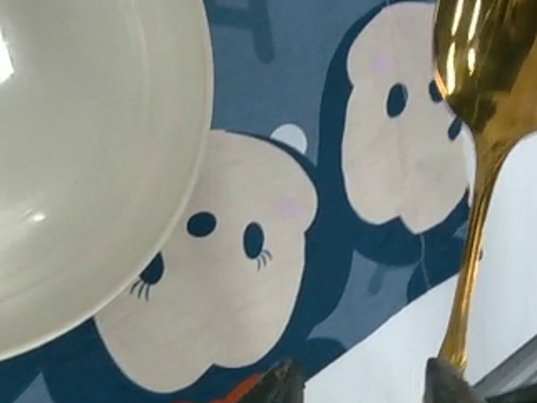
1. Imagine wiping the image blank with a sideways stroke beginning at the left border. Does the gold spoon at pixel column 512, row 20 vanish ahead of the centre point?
no
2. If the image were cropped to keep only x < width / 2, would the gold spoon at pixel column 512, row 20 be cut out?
yes
